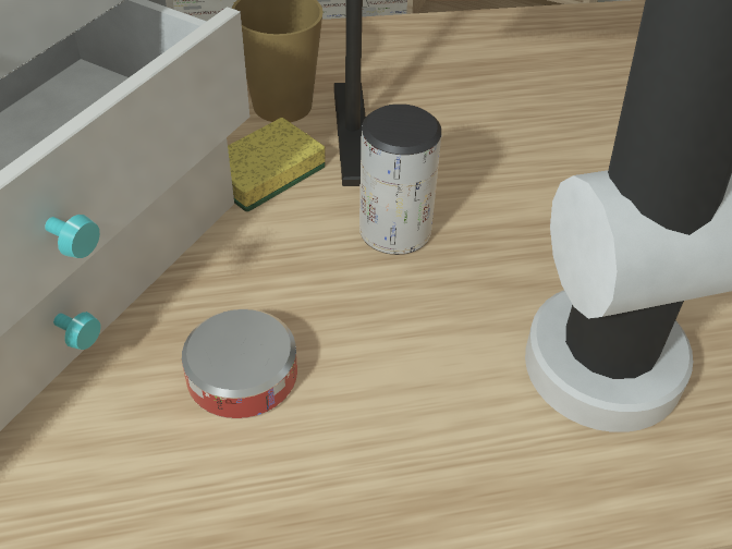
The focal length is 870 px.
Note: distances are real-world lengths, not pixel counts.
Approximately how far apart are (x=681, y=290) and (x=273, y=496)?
31.2 cm

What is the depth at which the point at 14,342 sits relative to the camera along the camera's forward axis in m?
0.610

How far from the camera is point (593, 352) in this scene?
635mm

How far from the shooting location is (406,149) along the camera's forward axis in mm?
689

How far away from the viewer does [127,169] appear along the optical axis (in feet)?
1.974

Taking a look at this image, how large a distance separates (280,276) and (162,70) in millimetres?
223

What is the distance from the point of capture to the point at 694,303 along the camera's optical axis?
29.31 inches

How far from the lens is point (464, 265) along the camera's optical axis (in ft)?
2.526

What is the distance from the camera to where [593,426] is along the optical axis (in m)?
0.647

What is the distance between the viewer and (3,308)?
0.547 meters

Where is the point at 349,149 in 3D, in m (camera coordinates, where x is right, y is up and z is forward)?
(-0.016, 0.123, 0.859)

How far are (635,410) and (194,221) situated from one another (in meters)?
0.396

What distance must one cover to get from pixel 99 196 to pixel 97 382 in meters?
0.164

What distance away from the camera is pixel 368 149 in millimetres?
703

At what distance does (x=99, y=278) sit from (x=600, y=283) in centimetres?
37.0

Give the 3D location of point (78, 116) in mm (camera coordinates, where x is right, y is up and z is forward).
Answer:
(-179, 99, 553)

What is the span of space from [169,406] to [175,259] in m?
0.145

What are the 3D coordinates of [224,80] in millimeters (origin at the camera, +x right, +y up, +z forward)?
(-107, 147, 663)
